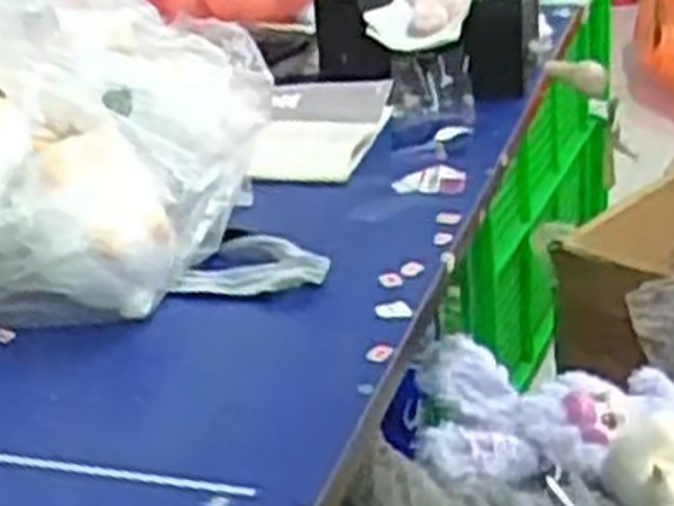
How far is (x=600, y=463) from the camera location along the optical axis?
0.898 m

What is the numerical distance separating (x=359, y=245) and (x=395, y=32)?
0.265 meters

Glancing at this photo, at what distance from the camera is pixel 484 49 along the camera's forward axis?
0.845 meters

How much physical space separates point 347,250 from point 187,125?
0.107 m

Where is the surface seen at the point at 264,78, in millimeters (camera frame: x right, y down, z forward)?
(-41, -97, 674)

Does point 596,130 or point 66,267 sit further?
point 596,130

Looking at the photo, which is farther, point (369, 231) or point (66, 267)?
point (369, 231)

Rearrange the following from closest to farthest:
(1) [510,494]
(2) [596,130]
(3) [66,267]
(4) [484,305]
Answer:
(3) [66,267], (1) [510,494], (4) [484,305], (2) [596,130]

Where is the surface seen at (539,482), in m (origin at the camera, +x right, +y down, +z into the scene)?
(0.149, 0.168, 0.903)

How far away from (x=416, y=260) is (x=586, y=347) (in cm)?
69.6

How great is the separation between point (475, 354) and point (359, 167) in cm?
25.4

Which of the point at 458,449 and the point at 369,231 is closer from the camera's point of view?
the point at 369,231

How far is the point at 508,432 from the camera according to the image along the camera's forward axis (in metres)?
0.924

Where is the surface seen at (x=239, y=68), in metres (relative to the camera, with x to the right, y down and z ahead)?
(-0.054, -0.102, 0.666)

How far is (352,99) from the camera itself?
0.841 m

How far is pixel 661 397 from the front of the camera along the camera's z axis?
993 millimetres

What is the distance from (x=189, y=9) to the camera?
98.3cm

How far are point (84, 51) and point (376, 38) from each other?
0.293m

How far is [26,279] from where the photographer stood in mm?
581

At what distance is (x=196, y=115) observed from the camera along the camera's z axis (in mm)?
641

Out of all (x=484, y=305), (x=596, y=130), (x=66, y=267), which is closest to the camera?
(x=66, y=267)

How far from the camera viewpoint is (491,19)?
0.835 metres

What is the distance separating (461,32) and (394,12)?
0.074m
